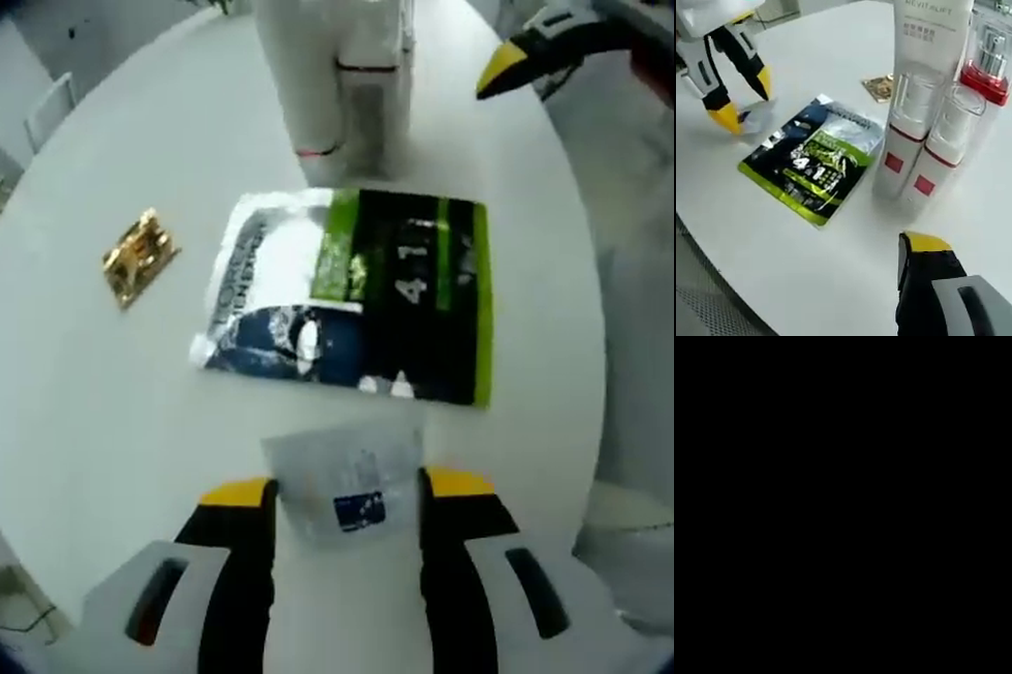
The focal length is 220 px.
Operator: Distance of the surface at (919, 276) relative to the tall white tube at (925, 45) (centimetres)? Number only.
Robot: 13.4
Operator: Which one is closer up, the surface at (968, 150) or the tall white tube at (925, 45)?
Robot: tall white tube at (925, 45)
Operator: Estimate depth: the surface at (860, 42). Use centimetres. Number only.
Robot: 46.1
